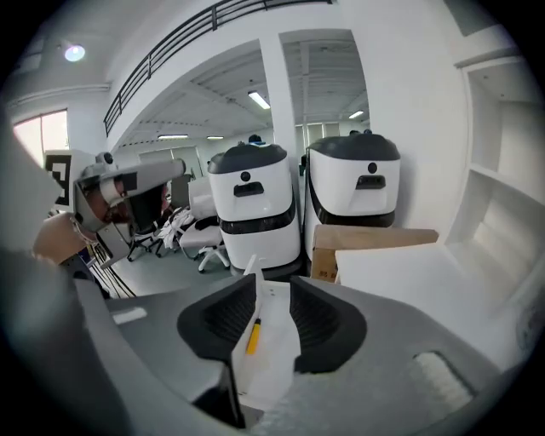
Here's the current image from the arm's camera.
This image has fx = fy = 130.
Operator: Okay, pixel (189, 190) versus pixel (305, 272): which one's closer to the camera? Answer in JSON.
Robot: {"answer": "pixel (305, 272)"}
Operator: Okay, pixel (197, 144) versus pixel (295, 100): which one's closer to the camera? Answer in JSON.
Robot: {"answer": "pixel (295, 100)"}
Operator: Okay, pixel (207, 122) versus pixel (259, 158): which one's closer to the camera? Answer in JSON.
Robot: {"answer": "pixel (259, 158)"}
